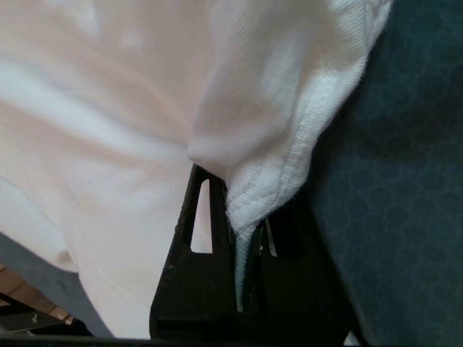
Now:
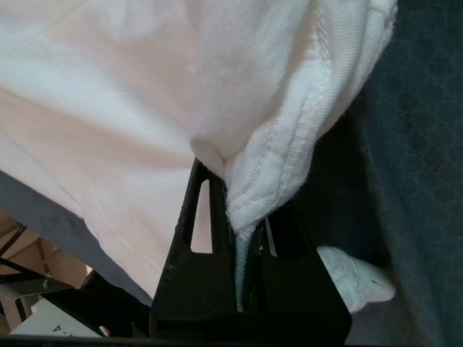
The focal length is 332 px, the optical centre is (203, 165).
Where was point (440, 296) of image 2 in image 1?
out of view
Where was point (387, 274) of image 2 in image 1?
out of view
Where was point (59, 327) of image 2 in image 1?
out of view
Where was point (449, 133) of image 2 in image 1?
out of view
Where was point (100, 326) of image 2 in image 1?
out of view
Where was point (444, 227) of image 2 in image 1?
out of view
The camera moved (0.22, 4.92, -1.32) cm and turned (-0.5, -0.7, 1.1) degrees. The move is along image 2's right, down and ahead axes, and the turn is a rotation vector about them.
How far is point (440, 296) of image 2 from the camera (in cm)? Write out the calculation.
Match in image 1: out of view, so can't triangulate
Depth by eye ≈ 14.1 cm
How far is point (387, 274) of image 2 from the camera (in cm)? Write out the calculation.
Match in image 1: out of view, so can't triangulate
Depth by eye ≈ 14.9 cm
